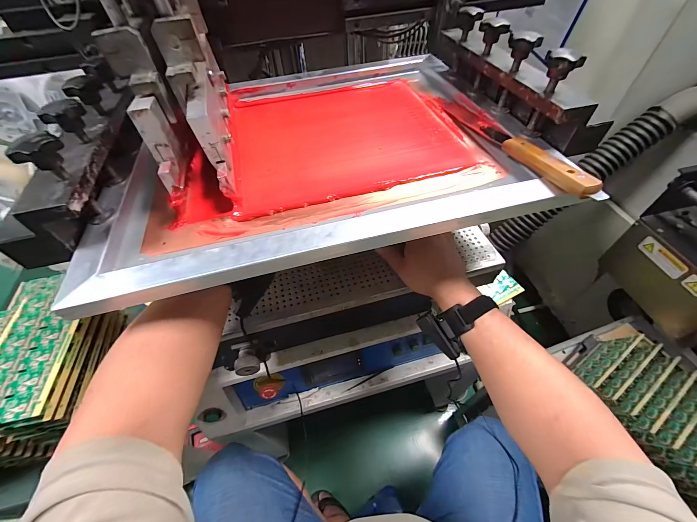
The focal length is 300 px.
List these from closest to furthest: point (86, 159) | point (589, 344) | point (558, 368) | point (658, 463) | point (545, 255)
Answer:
point (86, 159)
point (558, 368)
point (658, 463)
point (589, 344)
point (545, 255)

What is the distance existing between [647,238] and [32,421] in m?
1.14

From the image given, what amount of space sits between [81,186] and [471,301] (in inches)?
17.10

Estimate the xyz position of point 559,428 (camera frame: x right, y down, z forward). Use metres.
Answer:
(0.214, 0.170, 0.300)

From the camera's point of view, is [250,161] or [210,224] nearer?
[210,224]

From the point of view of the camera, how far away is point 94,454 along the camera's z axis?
230 millimetres

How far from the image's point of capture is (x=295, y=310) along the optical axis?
0.43 metres

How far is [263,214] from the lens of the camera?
0.32 meters

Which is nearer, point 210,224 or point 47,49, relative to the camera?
point 210,224

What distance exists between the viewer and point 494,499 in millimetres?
524

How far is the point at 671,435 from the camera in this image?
516mm

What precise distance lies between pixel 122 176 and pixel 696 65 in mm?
1143

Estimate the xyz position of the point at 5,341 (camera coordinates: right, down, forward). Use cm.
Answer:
(-45.3, 10.7, 39.0)

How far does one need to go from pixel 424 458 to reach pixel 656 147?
4.072 feet

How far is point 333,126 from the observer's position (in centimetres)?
44.1

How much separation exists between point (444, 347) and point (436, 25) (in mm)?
582

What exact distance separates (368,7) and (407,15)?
0.08 meters

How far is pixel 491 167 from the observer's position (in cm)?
35.5

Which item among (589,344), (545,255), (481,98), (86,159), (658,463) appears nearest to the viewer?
(86,159)

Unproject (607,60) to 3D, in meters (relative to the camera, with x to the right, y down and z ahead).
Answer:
(0.573, -0.444, 0.653)

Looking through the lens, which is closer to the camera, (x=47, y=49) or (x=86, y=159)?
(x=86, y=159)

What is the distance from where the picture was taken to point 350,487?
1.13 metres

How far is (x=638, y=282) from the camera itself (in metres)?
0.73
